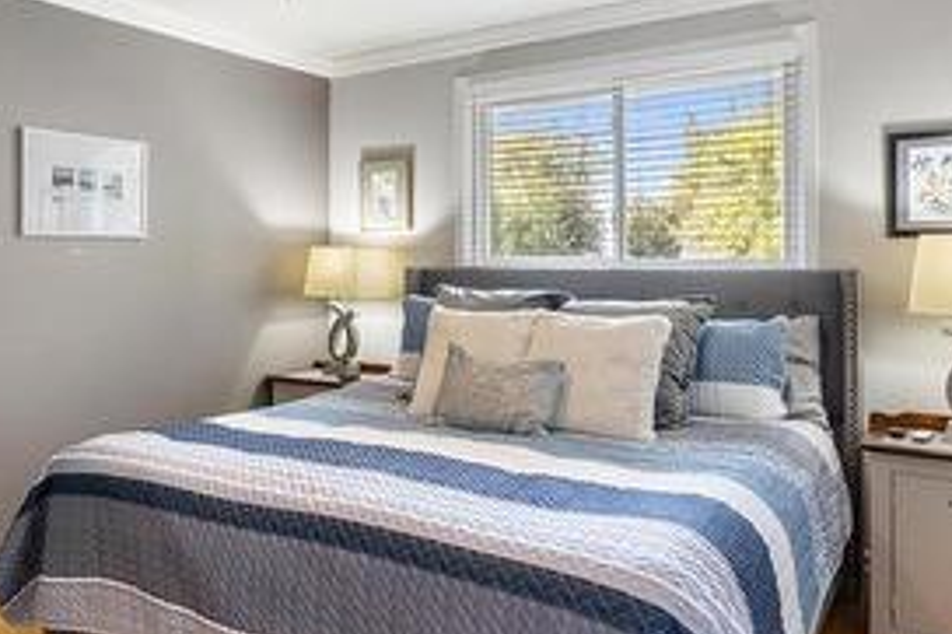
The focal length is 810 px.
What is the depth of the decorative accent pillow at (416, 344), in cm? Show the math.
Edge pixels: (421, 294), (400, 380)
True size ≈ 38.0 cm
Size in the image = √((421 - 400)² + (380 - 294)²) = 89 px
Depth = focal length × true size / size in the image = 810 × 38.0 / 89 = 345.8 cm
